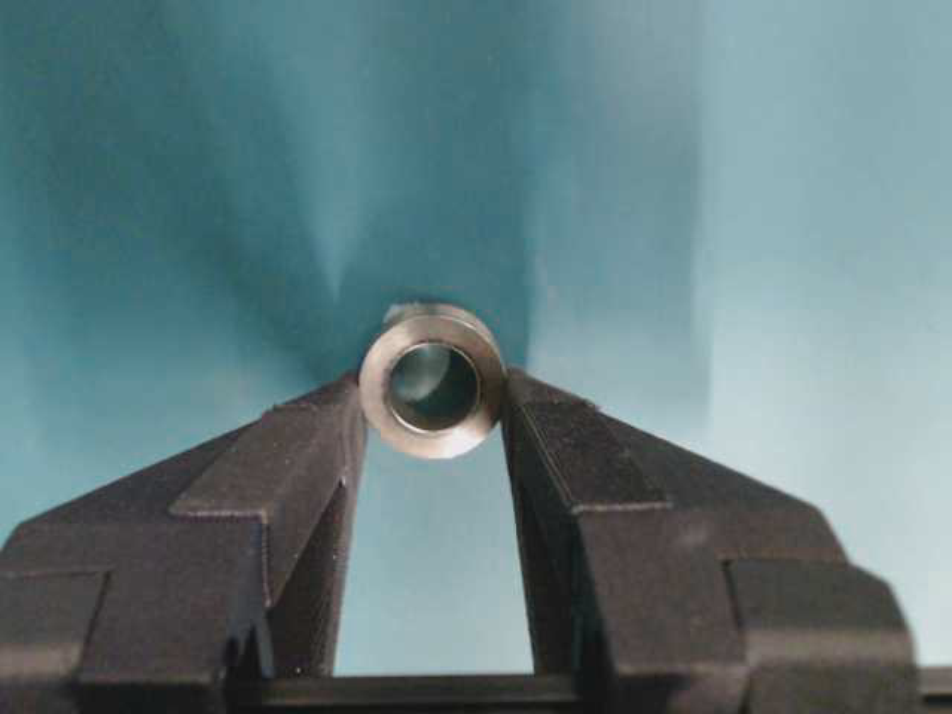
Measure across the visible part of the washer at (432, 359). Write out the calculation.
True size ≈ 2.2 cm
Endpoints: (422, 456), (439, 304)
Size in pixels = √((439 - 422)² + (456 - 304)²) = 153 px
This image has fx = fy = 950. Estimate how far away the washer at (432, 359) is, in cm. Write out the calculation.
Distance from the camera = focal length · true size / size in pixels = 950 · 2.2 / 153 = 13.7 cm
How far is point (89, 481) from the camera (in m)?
0.15
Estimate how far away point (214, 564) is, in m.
0.06
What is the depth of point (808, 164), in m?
0.14
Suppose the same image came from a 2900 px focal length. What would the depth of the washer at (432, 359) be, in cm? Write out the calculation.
Distance from the camera = focal length · true size / size in pixels = 2900 · 2.2 / 153 = 41.7 cm
